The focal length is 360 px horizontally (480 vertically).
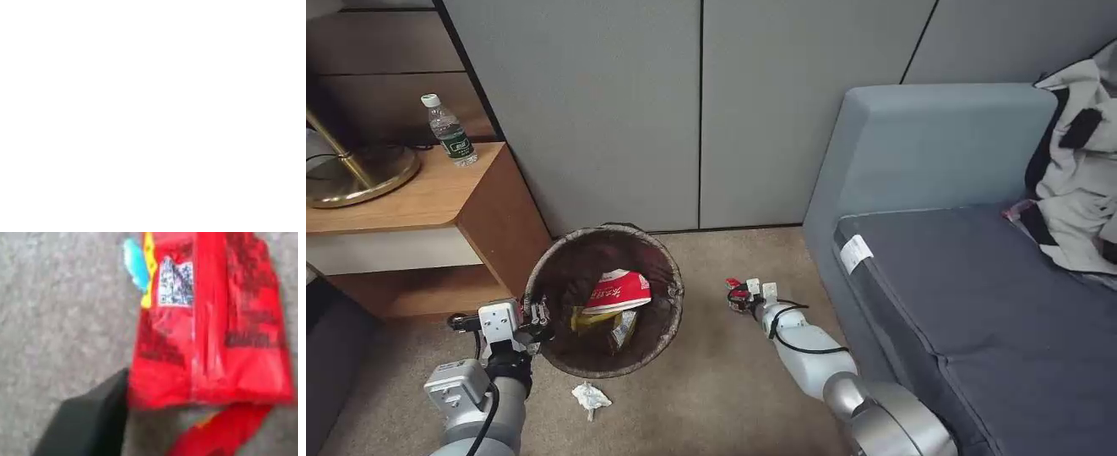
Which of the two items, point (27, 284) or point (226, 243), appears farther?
point (27, 284)

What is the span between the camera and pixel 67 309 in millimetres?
149

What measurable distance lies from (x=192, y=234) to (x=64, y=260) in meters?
0.056

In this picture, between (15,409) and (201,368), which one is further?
(15,409)

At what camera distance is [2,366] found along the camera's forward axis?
0.145m

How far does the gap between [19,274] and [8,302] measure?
1.1cm

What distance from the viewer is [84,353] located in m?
0.141

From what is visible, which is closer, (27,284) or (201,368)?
(201,368)

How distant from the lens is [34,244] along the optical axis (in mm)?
163

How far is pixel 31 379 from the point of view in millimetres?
141

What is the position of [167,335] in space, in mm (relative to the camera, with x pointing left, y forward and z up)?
(-7, 122, 2)

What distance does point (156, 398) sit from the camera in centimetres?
11.8

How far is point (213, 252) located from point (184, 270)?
1.1cm

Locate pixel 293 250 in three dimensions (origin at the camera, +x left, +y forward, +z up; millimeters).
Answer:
(-56, 136, 27)

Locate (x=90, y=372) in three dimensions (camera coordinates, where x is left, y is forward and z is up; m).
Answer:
(0.021, 0.138, -0.008)

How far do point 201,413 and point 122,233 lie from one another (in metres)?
0.067

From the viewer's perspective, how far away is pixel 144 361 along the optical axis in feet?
0.399

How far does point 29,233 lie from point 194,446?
0.335 feet

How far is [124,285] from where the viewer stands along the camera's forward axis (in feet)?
0.483

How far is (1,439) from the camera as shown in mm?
135
